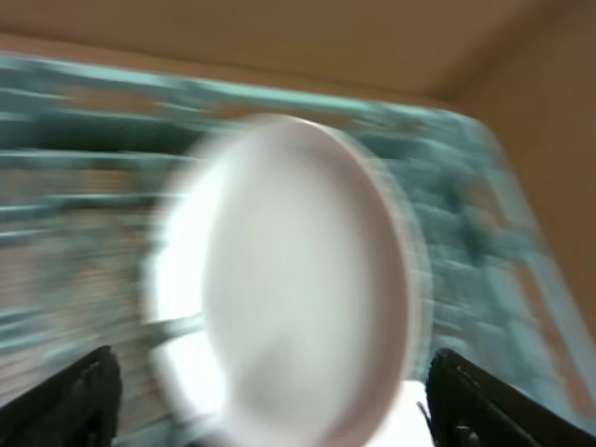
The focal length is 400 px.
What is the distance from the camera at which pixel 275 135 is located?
0.225m

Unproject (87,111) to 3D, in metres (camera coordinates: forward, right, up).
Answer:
(0.266, -0.144, 0.077)

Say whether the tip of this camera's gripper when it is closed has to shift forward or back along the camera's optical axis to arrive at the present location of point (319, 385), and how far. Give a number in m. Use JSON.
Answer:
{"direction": "forward", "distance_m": 0.122}

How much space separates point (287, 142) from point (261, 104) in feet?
0.339

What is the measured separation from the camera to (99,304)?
10.80 inches

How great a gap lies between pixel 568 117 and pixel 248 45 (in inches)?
16.16

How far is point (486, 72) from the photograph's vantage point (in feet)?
1.967

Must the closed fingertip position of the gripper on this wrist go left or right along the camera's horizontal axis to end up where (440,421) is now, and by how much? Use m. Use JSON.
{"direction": "right", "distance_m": 0.038}

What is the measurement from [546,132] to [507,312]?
275mm

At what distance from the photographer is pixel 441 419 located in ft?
0.296

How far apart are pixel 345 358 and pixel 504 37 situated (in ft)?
1.681

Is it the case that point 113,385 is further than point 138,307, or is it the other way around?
point 138,307

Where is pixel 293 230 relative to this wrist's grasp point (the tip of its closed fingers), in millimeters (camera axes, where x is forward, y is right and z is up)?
(140, 3, 30)

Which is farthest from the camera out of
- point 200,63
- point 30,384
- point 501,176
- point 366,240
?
point 501,176

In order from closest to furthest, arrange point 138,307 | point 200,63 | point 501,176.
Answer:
1. point 138,307
2. point 200,63
3. point 501,176

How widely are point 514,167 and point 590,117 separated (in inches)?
4.20

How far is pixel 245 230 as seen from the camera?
25.6 centimetres

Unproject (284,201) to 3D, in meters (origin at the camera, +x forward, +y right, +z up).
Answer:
(0.236, -0.008, 0.013)

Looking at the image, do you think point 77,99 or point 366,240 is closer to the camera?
point 366,240

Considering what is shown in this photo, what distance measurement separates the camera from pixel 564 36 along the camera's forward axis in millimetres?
517

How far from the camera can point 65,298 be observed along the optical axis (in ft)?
0.865

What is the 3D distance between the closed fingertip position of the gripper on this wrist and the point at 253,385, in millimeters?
162

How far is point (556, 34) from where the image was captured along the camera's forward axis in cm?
52.4

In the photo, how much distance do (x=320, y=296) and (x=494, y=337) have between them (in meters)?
0.268

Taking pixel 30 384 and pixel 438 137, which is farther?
pixel 438 137

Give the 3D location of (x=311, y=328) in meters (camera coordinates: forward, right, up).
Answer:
(0.225, 0.007, -0.058)

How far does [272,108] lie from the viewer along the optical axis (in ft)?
1.051
